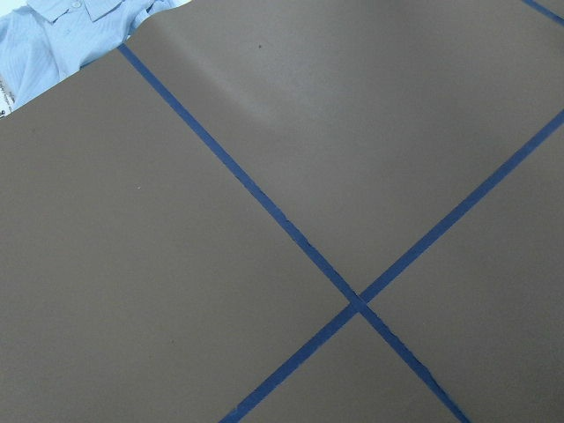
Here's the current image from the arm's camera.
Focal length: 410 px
Which is farther from the spot the photo was taken from, the surface at column 341, row 123 or the surface at column 293, row 273?
=> surface at column 341, row 123
Depth estimate for the surface at column 167, row 202, please. Give it in millimetres. Just the number.
=> 402
Tell me: the surface at column 448, row 36 or the surface at column 104, row 218, which is nearer the camera?
=> surface at column 104, row 218
Give me the difference in range between the surface at column 62, row 54 and the surface at column 221, row 181, the first being farther. Give it in millimetres. Just the number.
=> 153
Between the surface at column 221, row 181 and the surface at column 167, row 202, how far is it, in millimetres? Just the number.
=> 56
